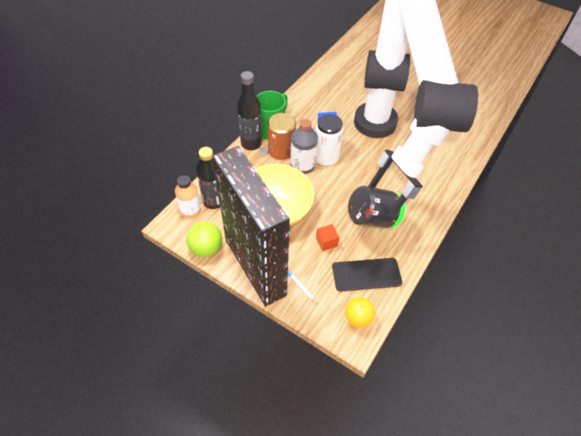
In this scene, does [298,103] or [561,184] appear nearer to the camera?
[298,103]

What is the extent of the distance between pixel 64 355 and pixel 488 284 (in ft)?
5.931

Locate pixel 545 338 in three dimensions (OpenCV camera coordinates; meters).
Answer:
(1.056, 0.502, 2.011)

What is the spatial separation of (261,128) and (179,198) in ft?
1.026

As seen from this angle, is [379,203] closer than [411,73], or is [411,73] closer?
[379,203]

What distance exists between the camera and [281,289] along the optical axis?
104.6 centimetres

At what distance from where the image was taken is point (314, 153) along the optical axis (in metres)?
1.252

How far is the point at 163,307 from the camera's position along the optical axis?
6.739 ft

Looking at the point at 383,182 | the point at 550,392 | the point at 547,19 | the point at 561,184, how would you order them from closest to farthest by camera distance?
the point at 383,182
the point at 547,19
the point at 550,392
the point at 561,184

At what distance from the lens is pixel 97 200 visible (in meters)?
2.377

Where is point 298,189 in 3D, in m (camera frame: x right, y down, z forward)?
(0.021, -0.073, 1.230)

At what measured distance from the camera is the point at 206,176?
112.1 cm

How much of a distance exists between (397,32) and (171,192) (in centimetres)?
156.1

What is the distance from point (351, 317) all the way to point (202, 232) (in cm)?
37.7

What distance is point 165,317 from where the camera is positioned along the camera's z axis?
2028mm

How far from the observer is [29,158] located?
2524 millimetres

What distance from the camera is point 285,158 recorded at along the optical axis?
131.5cm
